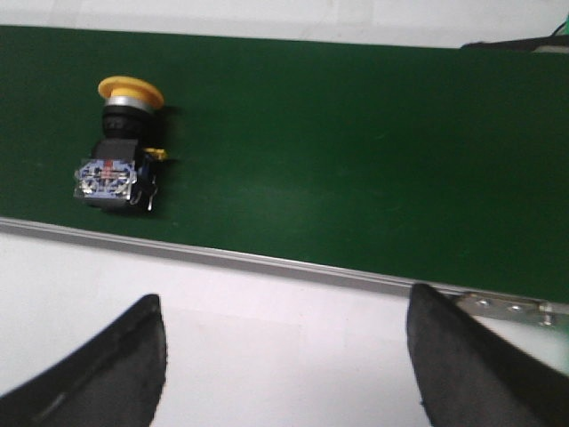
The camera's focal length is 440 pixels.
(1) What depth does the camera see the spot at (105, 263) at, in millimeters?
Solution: 333mm.
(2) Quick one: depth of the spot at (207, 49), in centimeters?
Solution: 29.9cm.
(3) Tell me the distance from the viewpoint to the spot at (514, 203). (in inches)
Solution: 9.4in.
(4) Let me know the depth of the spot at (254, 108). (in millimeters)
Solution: 279mm.
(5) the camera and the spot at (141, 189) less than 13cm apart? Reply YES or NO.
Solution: NO.
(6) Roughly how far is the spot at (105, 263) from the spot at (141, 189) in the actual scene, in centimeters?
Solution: 11.0cm.
